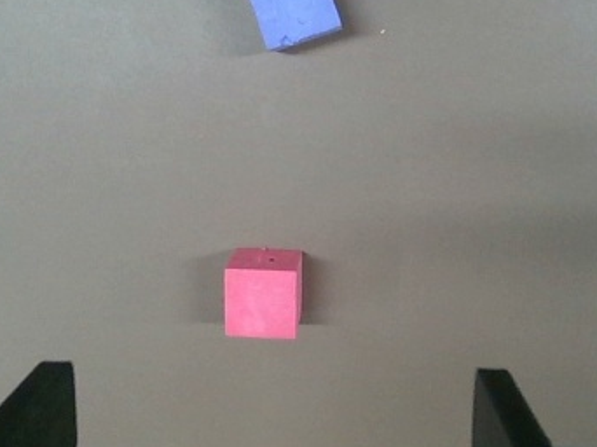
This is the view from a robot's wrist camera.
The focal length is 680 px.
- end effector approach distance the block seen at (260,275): 38.4 centimeters
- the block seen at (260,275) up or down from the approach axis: down
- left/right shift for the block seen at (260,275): 3.7 centimeters to the left
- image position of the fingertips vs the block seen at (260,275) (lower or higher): lower
